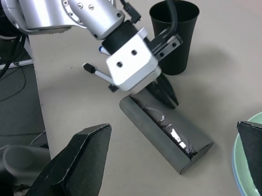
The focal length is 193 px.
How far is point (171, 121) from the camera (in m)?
0.285
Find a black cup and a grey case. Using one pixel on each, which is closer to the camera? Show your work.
Black cup: at (174, 31), depth ≈ 22.6 cm
Grey case: at (164, 133), depth ≈ 27.7 cm
Comparison: 22.6 < 27.7
Closer: black cup
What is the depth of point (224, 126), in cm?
30.7
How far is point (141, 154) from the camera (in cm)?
28.6
